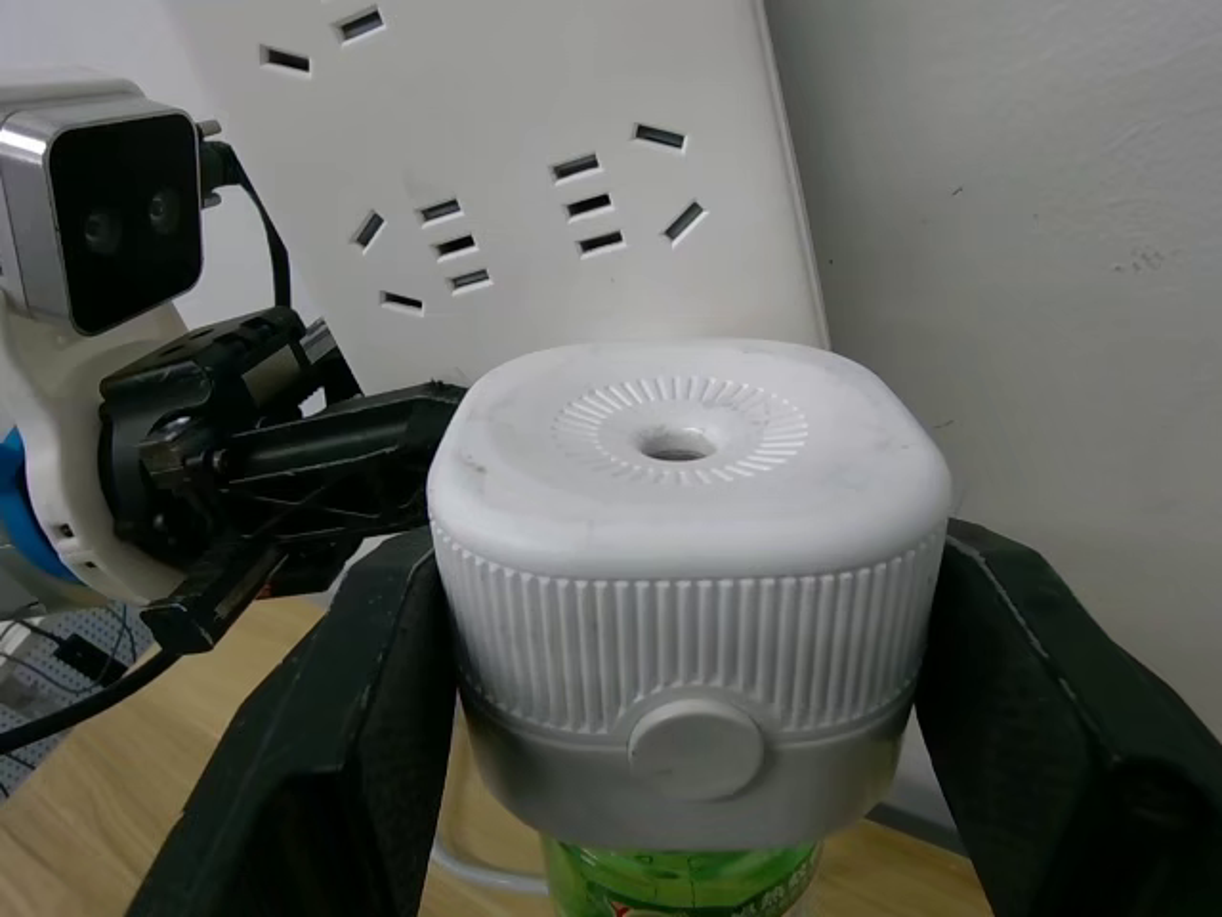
For the heater, the width is 4.8 cm.
The heater lies at roughly 6.5 cm from the camera.
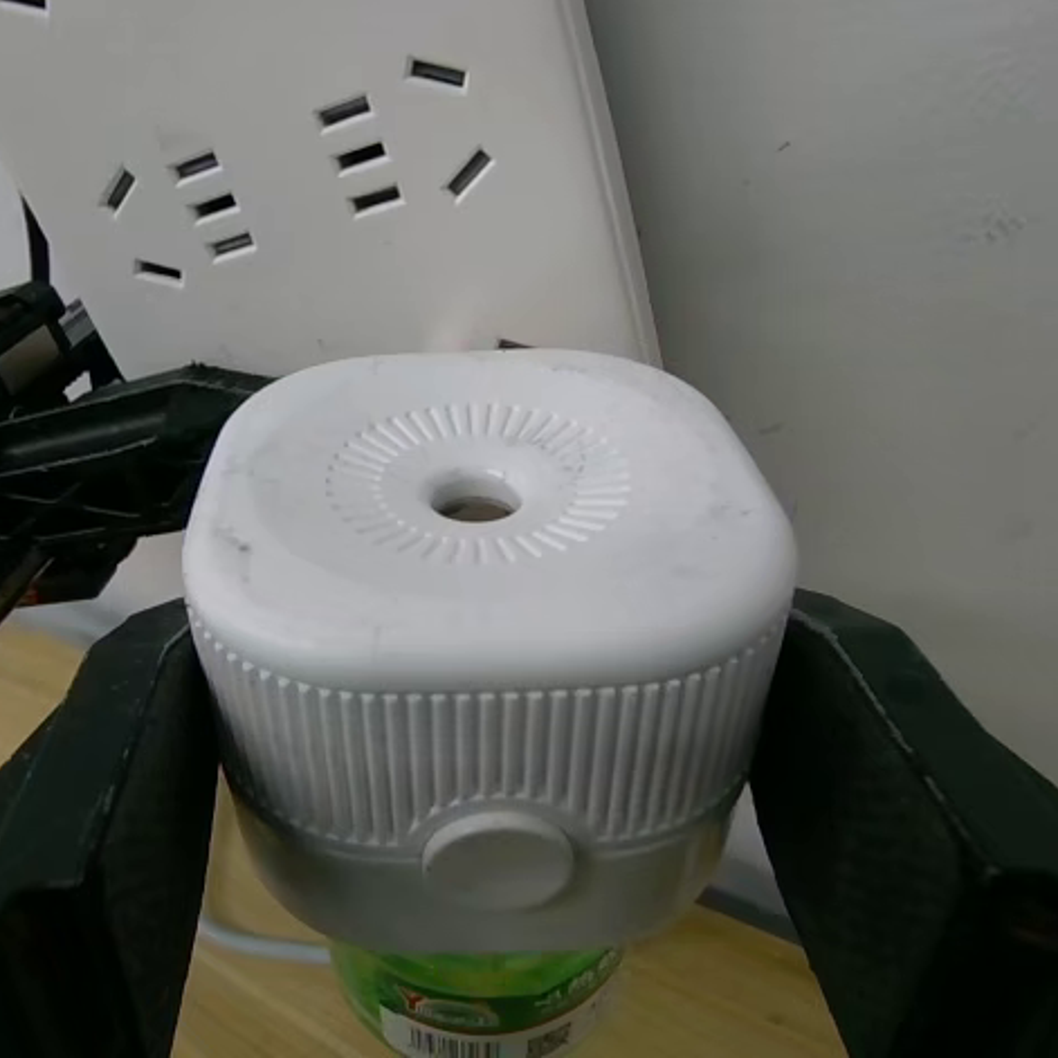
The heater lies at roughly 7.4 cm from the camera.
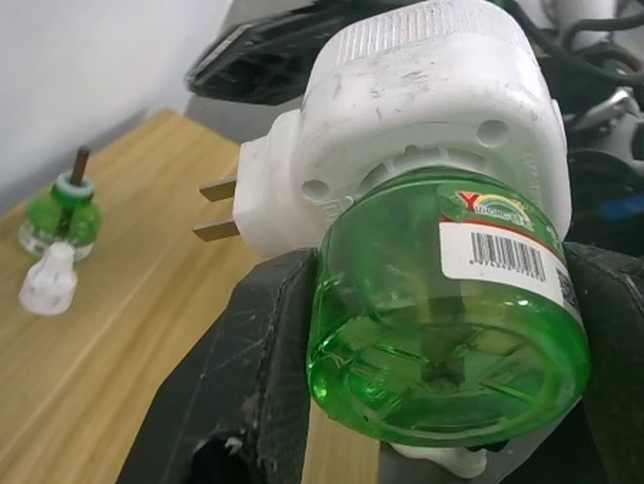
The green bottle lies at roughly 7.2 cm from the camera.
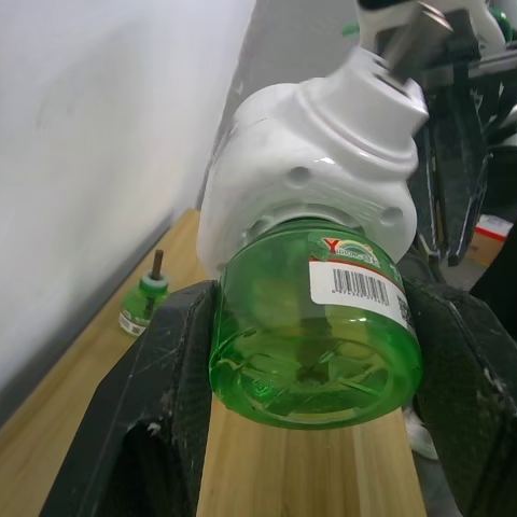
The white rounded plastic heater lies at roughly 9.4 cm from the camera.
